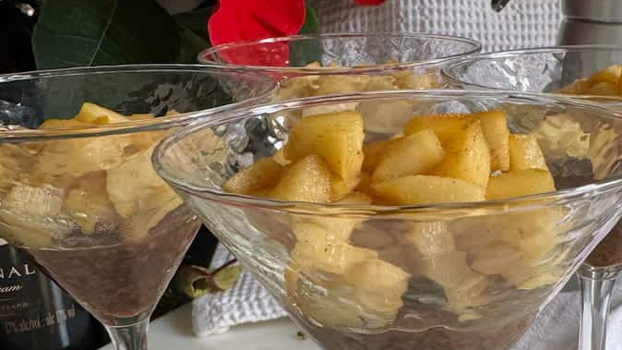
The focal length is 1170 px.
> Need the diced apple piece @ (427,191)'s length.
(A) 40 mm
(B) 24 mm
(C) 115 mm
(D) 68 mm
B
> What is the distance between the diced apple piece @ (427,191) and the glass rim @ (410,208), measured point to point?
23 mm
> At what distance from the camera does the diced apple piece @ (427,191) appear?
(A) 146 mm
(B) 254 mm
B
